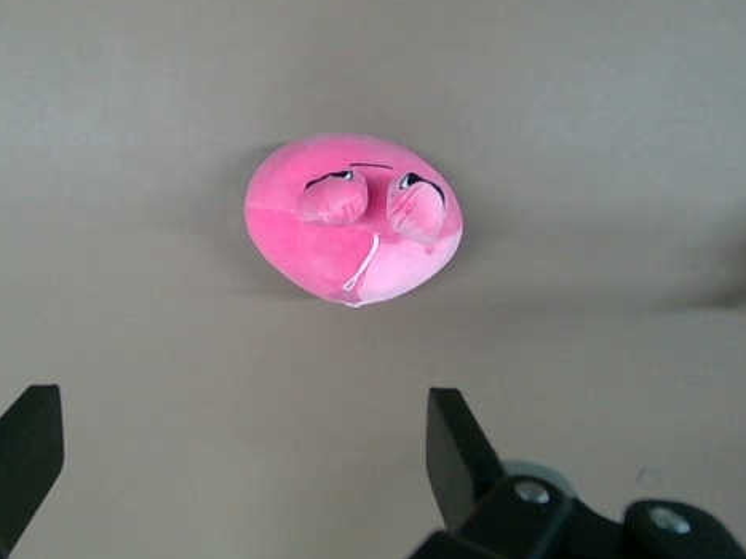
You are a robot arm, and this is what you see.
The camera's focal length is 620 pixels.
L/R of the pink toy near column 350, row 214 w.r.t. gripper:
Right
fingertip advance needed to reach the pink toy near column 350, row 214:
11.0 inches
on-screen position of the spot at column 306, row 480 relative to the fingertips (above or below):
Below
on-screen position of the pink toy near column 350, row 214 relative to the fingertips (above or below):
Above
